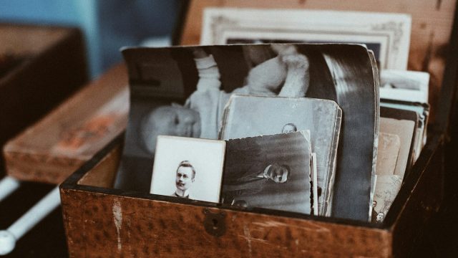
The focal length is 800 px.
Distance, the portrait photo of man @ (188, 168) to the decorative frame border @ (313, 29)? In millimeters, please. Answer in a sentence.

The decorative frame border @ (313, 29) lies at a distance from the portrait photo of man @ (188, 168) of about 217 millimetres.

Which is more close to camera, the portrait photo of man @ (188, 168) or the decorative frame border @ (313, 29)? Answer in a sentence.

In the depth comparison of the portrait photo of man @ (188, 168) and the decorative frame border @ (313, 29), the closer one is the portrait photo of man.

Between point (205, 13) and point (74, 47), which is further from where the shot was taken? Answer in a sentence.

Ranking point (74, 47) and point (205, 13) by depth, the farther comes out as point (74, 47).

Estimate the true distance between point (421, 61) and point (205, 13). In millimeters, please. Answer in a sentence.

Measured in 3D, the distance from point (421, 61) to point (205, 13) is 231 millimetres.

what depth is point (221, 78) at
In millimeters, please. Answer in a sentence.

Point (221, 78) lies at roughly 727 millimetres from the camera.

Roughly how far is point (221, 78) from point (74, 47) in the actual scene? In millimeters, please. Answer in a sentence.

The vector from point (221, 78) to point (74, 47) has a length of 413 millimetres.

